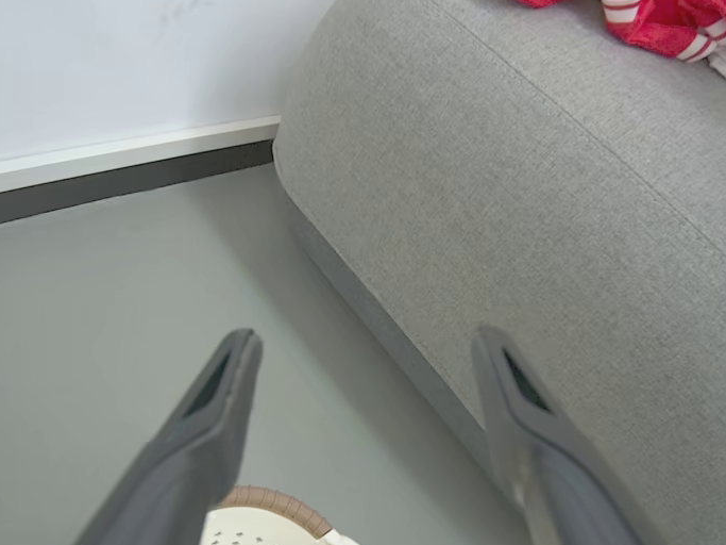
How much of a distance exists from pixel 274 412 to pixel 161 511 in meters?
0.441

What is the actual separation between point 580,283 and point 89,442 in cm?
39.6

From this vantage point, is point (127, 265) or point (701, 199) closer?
point (701, 199)

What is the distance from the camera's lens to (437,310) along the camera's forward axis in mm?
428

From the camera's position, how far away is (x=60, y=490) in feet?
1.259

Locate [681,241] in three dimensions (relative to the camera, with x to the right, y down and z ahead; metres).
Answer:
(0.190, -0.019, 0.312)

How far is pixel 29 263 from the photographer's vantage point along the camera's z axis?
49.6 cm

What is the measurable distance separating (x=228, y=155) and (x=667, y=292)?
51.8cm

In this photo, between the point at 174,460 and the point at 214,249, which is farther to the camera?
the point at 214,249

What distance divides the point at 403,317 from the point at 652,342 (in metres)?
0.200

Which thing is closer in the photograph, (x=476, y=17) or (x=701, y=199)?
(x=701, y=199)

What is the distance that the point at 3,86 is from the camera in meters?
0.427

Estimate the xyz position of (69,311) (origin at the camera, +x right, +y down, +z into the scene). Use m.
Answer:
(-0.277, 0.037, 0.480)

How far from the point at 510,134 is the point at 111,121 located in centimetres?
39.1

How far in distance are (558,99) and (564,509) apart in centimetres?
33.5

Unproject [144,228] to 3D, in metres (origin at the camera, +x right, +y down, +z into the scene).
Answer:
(-0.242, -0.049, 0.573)

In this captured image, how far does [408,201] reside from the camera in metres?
0.414

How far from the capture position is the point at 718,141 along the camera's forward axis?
344mm

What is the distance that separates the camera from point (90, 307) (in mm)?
491

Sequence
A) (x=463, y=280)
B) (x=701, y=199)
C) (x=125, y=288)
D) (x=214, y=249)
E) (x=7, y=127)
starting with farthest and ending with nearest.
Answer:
1. (x=214, y=249)
2. (x=125, y=288)
3. (x=7, y=127)
4. (x=463, y=280)
5. (x=701, y=199)

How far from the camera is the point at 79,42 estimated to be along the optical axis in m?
0.442

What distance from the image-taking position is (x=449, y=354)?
436 millimetres

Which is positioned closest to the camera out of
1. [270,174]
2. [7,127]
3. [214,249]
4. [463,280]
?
[463,280]
